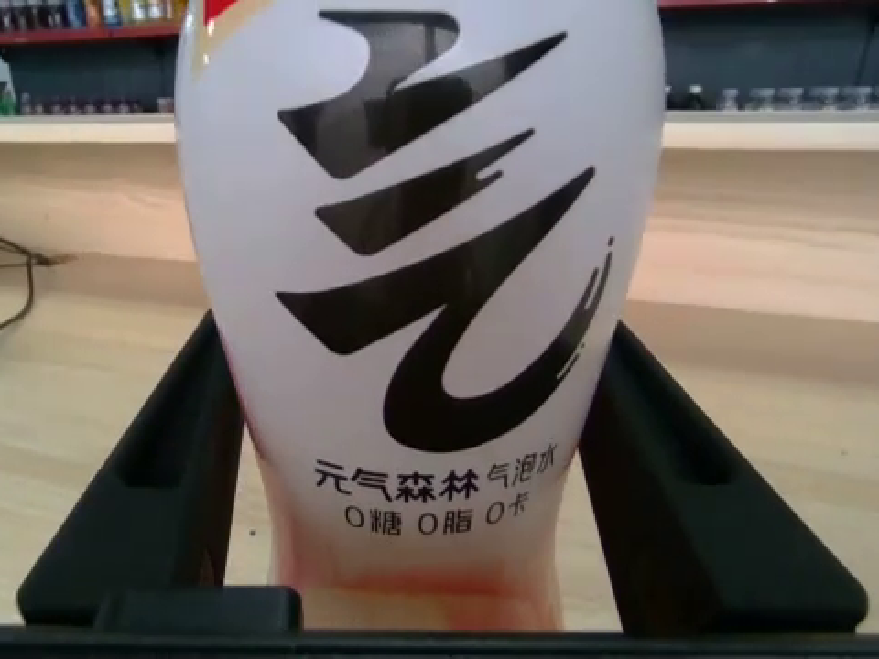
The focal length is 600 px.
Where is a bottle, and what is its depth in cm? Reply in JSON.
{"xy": [407, 286], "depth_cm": 7.2}
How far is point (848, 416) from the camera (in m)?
0.378
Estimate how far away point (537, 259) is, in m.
0.072
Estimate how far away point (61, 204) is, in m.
0.759
